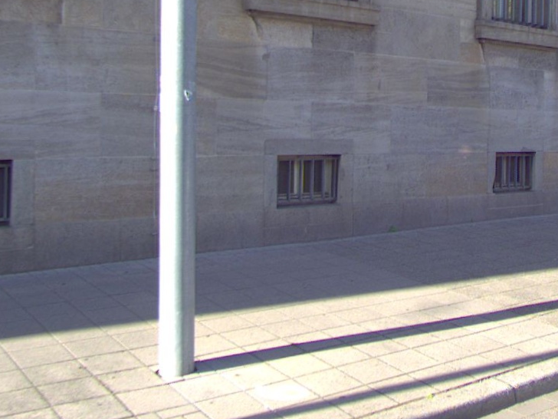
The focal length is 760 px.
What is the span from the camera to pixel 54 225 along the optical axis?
6.91m

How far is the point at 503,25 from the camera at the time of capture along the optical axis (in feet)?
30.9

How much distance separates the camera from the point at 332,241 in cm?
810

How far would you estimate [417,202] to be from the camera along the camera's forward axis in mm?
9034

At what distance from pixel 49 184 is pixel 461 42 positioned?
16.8 feet

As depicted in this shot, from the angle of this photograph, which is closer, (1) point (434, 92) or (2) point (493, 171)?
(1) point (434, 92)

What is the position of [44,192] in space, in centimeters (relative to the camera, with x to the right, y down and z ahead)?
(-195, -16, 685)

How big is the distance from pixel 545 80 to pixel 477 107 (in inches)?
55.9

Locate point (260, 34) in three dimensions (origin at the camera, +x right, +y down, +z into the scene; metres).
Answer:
(-0.17, -1.71, 7.76)

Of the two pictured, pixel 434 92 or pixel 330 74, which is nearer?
pixel 330 74

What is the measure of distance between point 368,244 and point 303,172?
3.36ft

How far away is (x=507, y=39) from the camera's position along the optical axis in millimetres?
9578

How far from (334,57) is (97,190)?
112 inches

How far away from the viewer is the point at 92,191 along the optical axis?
278 inches

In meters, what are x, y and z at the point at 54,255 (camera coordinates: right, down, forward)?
(-1.86, 0.35, 6.92)

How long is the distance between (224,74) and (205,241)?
5.20 feet

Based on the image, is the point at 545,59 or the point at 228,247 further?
the point at 545,59

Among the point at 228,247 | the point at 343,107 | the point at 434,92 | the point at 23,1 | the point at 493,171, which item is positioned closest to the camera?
the point at 23,1

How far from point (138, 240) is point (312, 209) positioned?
6.27 feet

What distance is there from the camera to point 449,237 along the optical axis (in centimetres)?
834

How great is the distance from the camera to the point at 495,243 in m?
8.01

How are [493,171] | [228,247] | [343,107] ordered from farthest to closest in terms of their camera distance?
[493,171] → [343,107] → [228,247]

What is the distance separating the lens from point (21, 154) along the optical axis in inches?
265
